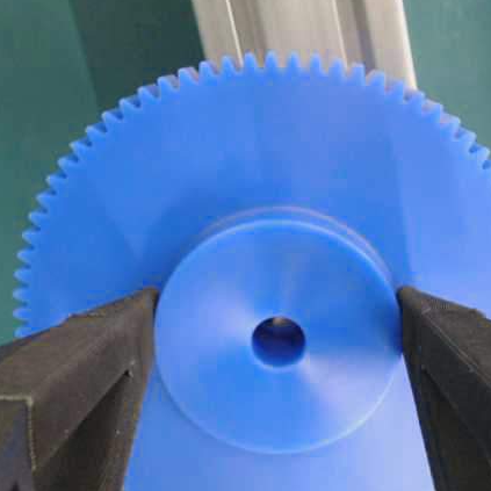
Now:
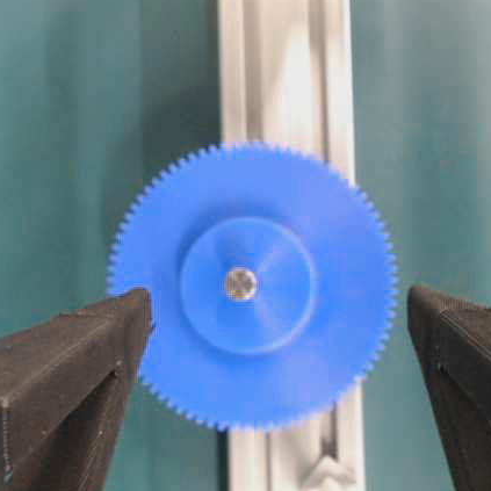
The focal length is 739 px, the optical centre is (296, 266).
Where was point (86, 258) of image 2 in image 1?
hidden
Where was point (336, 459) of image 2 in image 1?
hidden
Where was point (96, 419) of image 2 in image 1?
on the gripper
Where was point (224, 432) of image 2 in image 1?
hidden
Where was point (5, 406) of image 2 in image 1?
on the gripper
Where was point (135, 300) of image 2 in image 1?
on the gripper
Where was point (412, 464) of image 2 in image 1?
out of view
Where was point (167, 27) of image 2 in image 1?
out of view
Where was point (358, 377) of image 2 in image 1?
hidden
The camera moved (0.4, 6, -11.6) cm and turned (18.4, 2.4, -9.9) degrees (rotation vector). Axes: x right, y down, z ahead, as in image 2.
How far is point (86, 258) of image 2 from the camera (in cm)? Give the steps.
Match in image 1: hidden, so can't triangulate
Depth by eye ≈ 37.5 cm
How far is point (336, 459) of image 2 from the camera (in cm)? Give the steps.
Match in image 1: hidden, so can't triangulate
Depth by eye ≈ 33.4 cm
